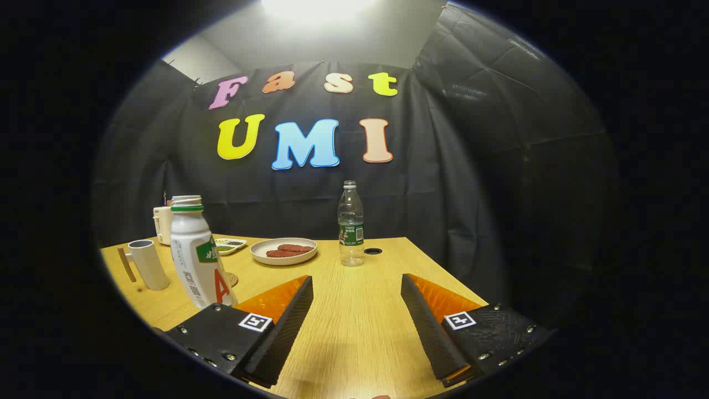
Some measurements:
the wooden table seen at (360, 332) range from camera (cm) ... 15.9
the small dish seen at (230, 244) minus the round coaster seen at (232, 279) depth (cm) ... 21.1
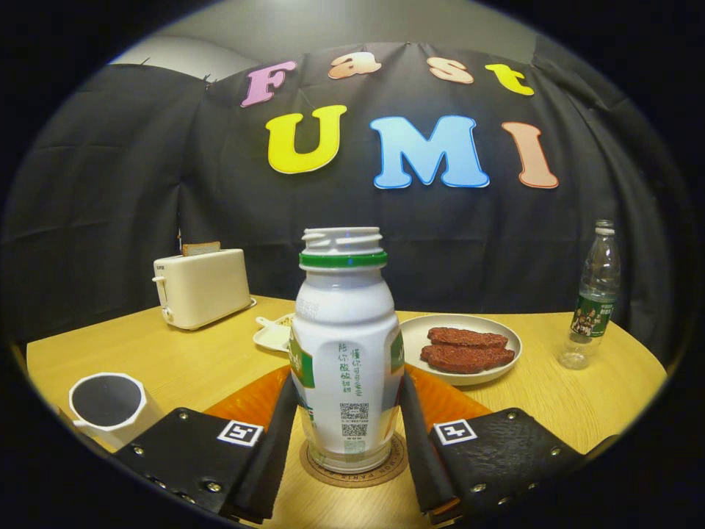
the wooden desk seen at (183, 360) range from camera (cm) ... 26.5
the point at (195, 289) minus the orange mat seen at (250, 401) depth (cm) ... 33.4
